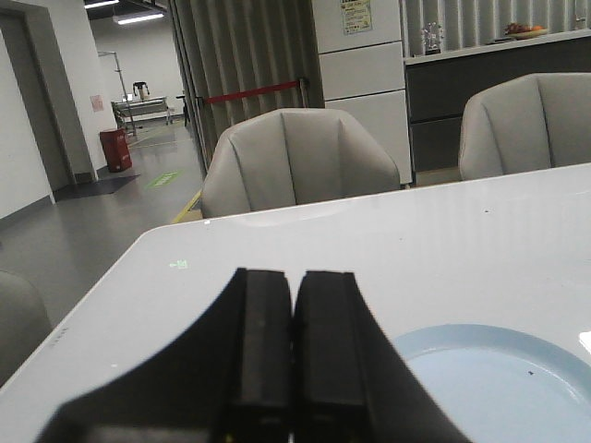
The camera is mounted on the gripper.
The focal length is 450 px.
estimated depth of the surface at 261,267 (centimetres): 65
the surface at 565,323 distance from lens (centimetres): 43
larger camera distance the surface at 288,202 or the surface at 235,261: surface at 288,202
